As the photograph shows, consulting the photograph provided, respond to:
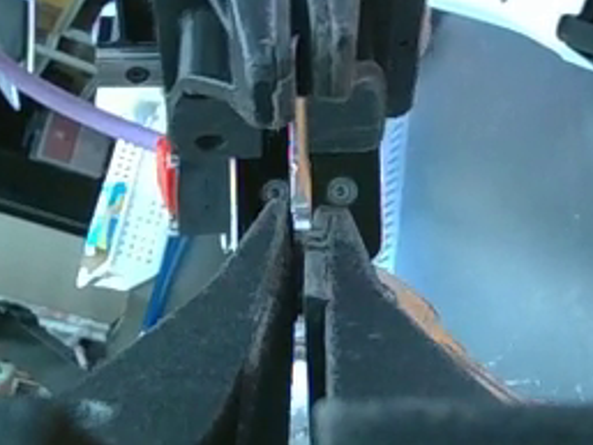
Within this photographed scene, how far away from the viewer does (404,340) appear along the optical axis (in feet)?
0.308

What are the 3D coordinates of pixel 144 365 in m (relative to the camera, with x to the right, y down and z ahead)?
(-0.013, 0.012, 0.089)

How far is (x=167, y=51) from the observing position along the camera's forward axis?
0.696ft

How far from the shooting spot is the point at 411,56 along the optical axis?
0.233 metres

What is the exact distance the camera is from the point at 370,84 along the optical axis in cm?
14.7

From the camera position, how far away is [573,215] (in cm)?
62.9

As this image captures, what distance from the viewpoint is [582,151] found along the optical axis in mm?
638

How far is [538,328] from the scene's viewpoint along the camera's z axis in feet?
2.061

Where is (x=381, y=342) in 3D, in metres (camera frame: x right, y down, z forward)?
(0.008, 0.011, 0.094)

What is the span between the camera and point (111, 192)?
5.580 ft

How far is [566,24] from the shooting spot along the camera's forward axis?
415 millimetres
